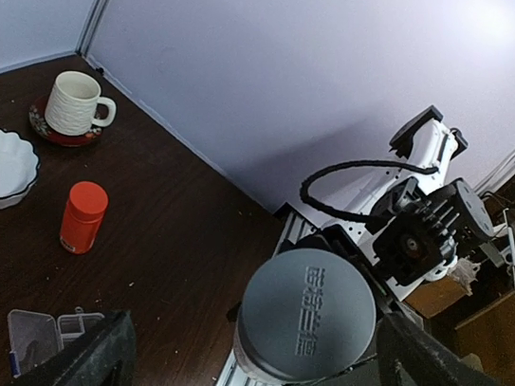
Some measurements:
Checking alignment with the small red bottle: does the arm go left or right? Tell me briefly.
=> My answer: left.
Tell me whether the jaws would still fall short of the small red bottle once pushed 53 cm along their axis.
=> No
